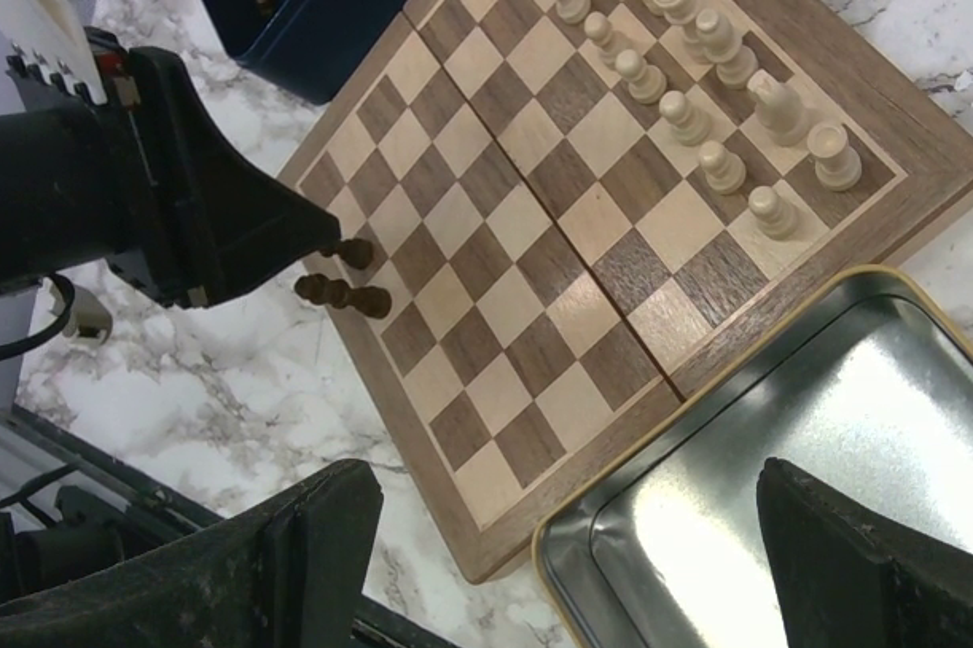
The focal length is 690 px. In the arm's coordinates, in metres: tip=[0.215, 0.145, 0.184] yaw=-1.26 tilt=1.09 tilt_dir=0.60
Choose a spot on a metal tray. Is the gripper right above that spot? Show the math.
Metal tray: pixel (868, 398)
Spot straight below the gripper: (771, 478)
Offset right in the image ~ 0.042 m
Offset up in the image ~ 0.031 m
Image right, in the arm's axes = (cos(yaw), sin(yaw)) = (cos(-1.26), sin(-1.26)) = (0.306, -0.952)
Image up, in the arm's axes = (-sin(yaw), cos(yaw)) = (0.952, 0.306)
Move = offset right * image right + offset up * image up = 0.042 * (0.306, -0.952) + 0.031 * (0.952, 0.306) = (0.042, -0.030) m
Goal = tip + move = (0.215, 0.145) + (0.042, -0.030) = (0.257, 0.115) m
Distance to move = sqrt(0.042**2 + (-0.030)**2) = 0.052 m
Lined up (within 0.02 m)? 0.052 >= 0.02, so no
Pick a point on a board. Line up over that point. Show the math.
Board: pixel (586, 279)
Spot straight below the gripper: (771, 478)
Offset right in the image ~ -0.072 m
Offset up in the image ~ 0.092 m
Image right, in the arm's axes = (cos(yaw), sin(yaw)) = (cos(-1.26), sin(-1.26)) = (0.306, -0.952)
Image up, in the arm's axes = (-sin(yaw), cos(yaw)) = (0.952, 0.306)
Move = offset right * image right + offset up * image up = -0.072 * (0.306, -0.952) + 0.092 * (0.952, 0.306) = (0.066, 0.097) m
Goal = tip + move = (0.215, 0.145) + (0.066, 0.097) = (0.281, 0.242) m
Distance to move = sqrt(0.066**2 + 0.097**2) = 0.117 m
Lined up before moving (within 0.02 m)? 0.117 >= 0.02, so no
